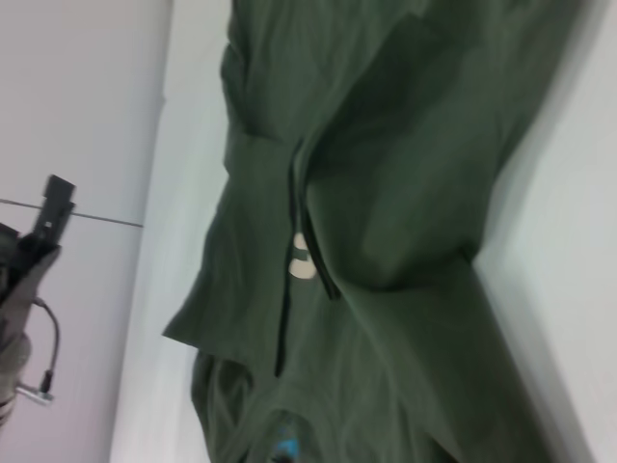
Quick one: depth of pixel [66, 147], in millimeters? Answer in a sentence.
Looking through the camera, pixel [66, 147] is about 895 mm away.

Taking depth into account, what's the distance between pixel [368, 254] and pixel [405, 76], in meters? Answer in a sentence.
The actual distance between pixel [368, 254] and pixel [405, 76] is close to 0.104 m.

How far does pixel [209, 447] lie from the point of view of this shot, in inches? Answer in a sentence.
Looking through the camera, pixel [209, 447] is about 19.1 in away.

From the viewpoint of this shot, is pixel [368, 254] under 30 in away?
yes

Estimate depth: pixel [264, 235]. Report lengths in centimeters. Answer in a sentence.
Along the camera's viewing axis, pixel [264, 235] is 46.5 cm out.

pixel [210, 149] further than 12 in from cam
yes

